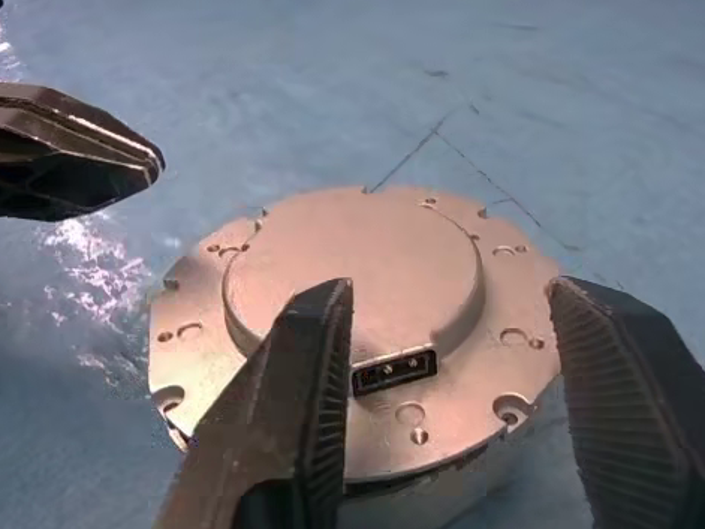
How far away from the viewer does the point at (114,252) sit, in millimeters? Answer: around 231 mm
What's the range from the camera to the point at (394,499), in millimeters? Answer: around 112 mm
Determine the distance from the point at (358,101) to the point at (475,336). Measure in millimeters. Answer: around 190 mm
Depth reading at the point at (677,459), in millimeters? Answer: around 60 mm
What's the front-to-back distance from the point at (358,101) to the point at (153,86), relative to the camera, in millimeters? Answer: around 49 mm
Calculate the distance from the point at (114,252) to the point at (289,402). Measure in millimeters. Answer: around 185 mm
